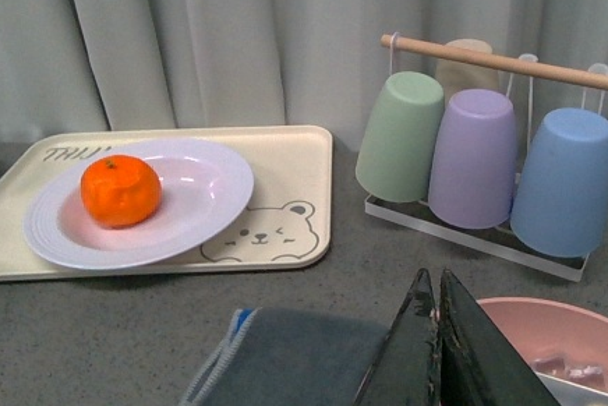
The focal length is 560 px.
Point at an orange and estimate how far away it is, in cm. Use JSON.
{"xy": [120, 190], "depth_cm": 54.0}
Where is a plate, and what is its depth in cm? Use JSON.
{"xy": [204, 176], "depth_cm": 63.8}
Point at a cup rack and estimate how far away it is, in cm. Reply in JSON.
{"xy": [499, 242], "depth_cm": 54.0}
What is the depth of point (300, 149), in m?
0.710
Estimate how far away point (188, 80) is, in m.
0.699
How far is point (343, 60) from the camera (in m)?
0.668
